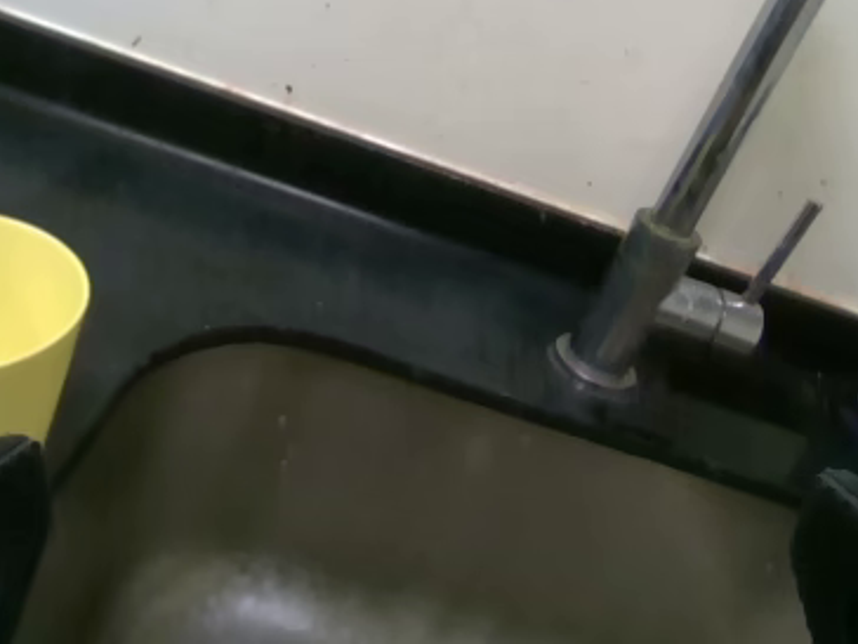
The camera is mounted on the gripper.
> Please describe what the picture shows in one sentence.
The picture shows a sink set in a dark countertop, with a metal faucet to the right, part of a yellow cup-like container at the left edge, and a pale wall behind.
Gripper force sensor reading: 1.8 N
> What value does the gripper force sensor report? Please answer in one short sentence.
The gripper force sensor reports 1.8 N.
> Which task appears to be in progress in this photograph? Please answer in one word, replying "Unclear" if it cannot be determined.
Unclear
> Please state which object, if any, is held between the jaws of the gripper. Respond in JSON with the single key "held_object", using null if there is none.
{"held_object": null}
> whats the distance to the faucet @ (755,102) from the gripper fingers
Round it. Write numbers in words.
thirty-two centimetres
